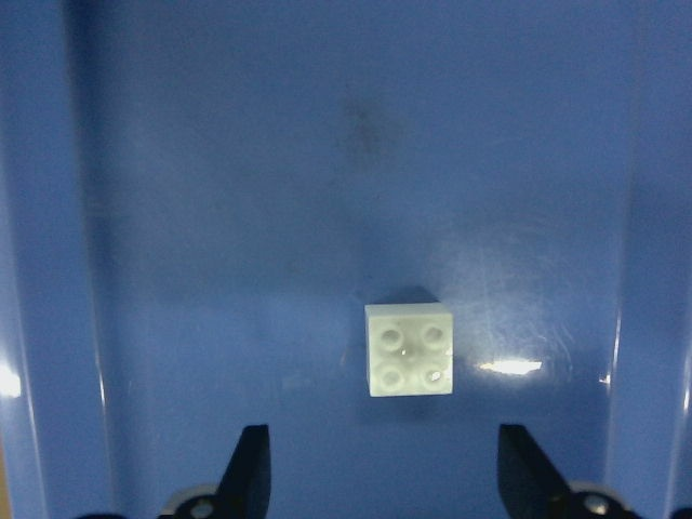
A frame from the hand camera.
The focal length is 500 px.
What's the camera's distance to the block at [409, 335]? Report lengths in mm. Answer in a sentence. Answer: The depth of the block at [409, 335] is 189 millimeters.
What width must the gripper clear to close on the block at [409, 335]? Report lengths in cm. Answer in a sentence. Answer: Measured across, the block at [409, 335] comes to 3.2 centimeters.
